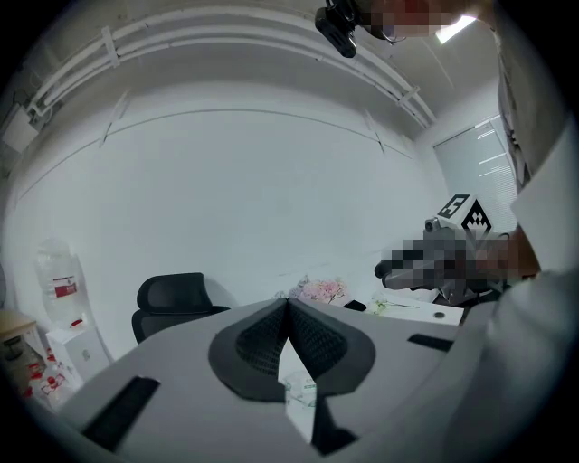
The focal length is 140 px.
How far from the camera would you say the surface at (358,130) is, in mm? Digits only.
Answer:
1053
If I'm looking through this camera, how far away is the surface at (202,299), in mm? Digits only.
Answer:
453
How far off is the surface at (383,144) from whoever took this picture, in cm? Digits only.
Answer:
116.5
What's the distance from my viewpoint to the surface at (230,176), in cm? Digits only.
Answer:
65.4
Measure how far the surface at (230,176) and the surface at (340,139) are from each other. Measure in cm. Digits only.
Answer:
90.0
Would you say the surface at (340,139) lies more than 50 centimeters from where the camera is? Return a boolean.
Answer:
True
